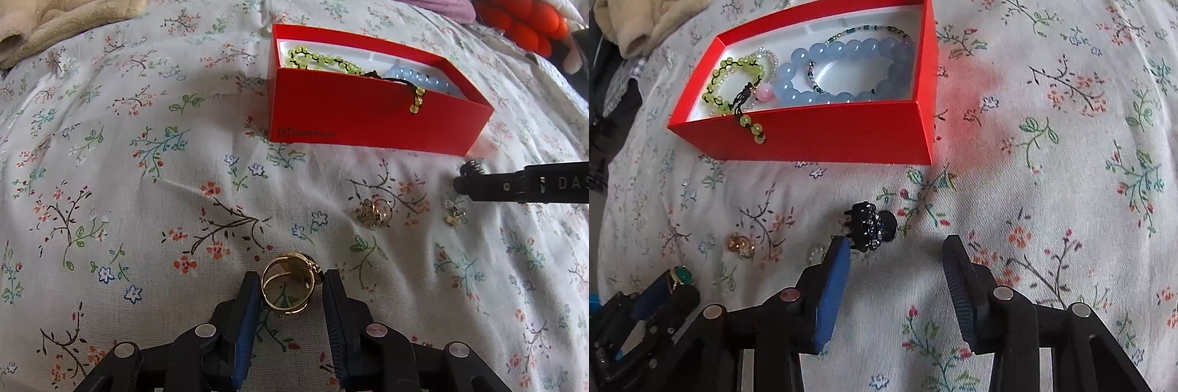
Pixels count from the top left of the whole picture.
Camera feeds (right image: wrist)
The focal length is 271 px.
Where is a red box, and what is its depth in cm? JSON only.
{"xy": [836, 137], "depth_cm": 13.6}
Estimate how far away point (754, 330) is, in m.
0.063
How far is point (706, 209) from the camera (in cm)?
17.8
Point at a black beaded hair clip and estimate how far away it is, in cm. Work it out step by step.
Pixel: (871, 226)
Endpoints: (849, 231), (895, 218)
Span in pixels = sqrt((895 - 849)^2 + (231 - 218)^2) = 48 px
Physical span: about 2.6 cm
Distance = focal length * physical span / span in pixels = 271 * 2.6 / 48 = 14.7 cm
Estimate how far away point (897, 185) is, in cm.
15.2
